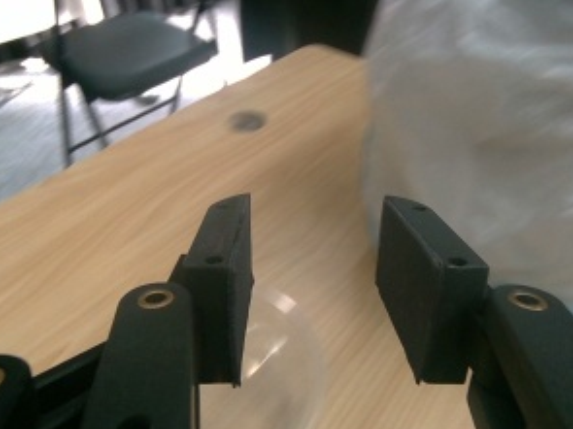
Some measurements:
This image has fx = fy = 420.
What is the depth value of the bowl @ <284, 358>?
309 mm
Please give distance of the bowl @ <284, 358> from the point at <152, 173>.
256 mm
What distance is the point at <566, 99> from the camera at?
190 mm
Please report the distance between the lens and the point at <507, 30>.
184 mm
